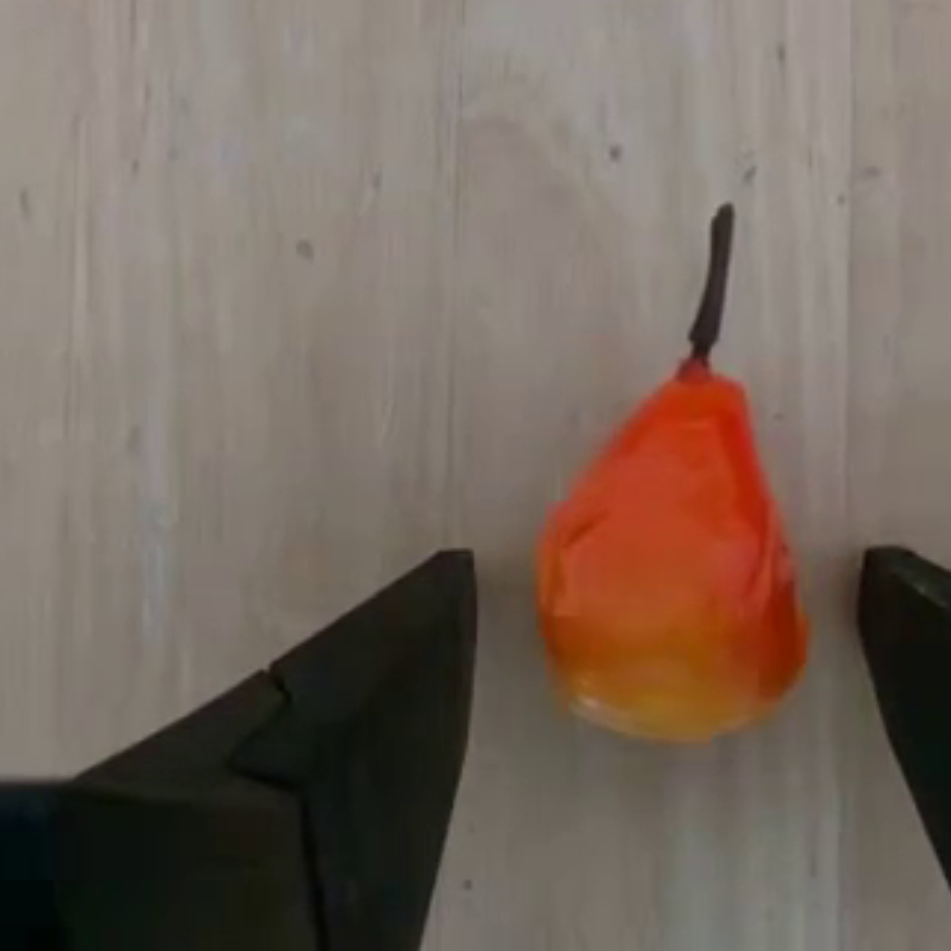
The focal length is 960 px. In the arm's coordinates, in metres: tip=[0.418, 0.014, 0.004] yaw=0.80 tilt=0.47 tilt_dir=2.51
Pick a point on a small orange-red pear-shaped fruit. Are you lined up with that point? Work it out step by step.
Small orange-red pear-shaped fruit: pixel (665, 564)
Where the gripper would land: (665, 582)
Offset right in the image ≈ -0.001 m
Offset up in the image ≈ 0.003 m
Image right, in the arm's axes = (cos(yaw), sin(yaw)) = (cos(0.80), sin(0.80)) = (0.697, 0.717)
Image up, in the arm's axes = (-sin(yaw), cos(yaw)) = (-0.717, 0.697)
Move = offset right × image right + offset up × image up = -0.001 × (0.697, 0.717) + 0.003 × (-0.717, 0.697) = (-0.003, 0.001) m
Target = tip + move = (0.418, 0.014) + (-0.003, 0.001) = (0.415, 0.015) m
Distance to move = √((-0.003)² + 0.001²) = 0.003 m
Lined up (within 0.02 m)? 0.003 < 0.02, so yes
